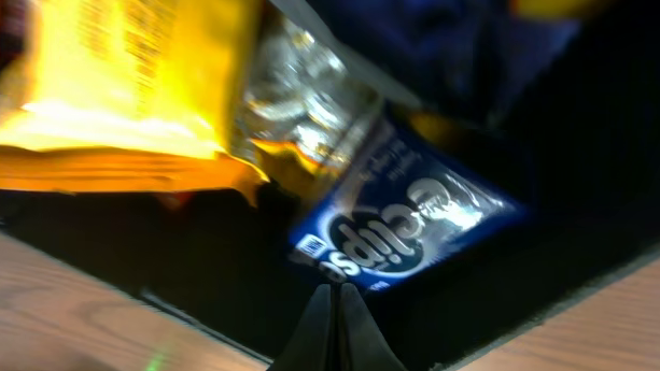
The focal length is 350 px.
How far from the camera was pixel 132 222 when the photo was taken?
0.367 ft

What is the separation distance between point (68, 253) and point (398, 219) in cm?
9.5

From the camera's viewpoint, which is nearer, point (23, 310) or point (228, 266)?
point (228, 266)

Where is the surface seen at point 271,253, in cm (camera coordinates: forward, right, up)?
(12.1, -2.0, -2.3)

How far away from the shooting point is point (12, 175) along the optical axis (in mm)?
86

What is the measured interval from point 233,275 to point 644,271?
169 millimetres

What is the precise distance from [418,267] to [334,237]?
26mm

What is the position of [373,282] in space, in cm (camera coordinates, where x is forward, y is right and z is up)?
(10.8, 1.3, -3.0)

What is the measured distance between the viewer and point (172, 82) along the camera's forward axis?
84mm

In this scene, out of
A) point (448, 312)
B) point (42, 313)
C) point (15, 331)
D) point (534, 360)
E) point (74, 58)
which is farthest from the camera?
point (15, 331)

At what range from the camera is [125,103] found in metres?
0.083

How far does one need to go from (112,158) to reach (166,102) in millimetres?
24

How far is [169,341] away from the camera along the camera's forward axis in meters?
0.279

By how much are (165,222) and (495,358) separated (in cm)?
19.5

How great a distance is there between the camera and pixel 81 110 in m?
0.082

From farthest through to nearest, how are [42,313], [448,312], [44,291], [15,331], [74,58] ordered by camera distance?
[15,331], [42,313], [44,291], [448,312], [74,58]

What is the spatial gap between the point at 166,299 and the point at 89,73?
65mm

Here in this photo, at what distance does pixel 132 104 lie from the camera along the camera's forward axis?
0.274 feet

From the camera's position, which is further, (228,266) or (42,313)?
(42,313)

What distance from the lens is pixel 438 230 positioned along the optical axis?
0.095m

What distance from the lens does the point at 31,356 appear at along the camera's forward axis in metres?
0.364

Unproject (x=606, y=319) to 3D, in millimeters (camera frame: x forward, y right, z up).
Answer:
(167, 134, -65)

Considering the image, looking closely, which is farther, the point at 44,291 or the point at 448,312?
the point at 44,291
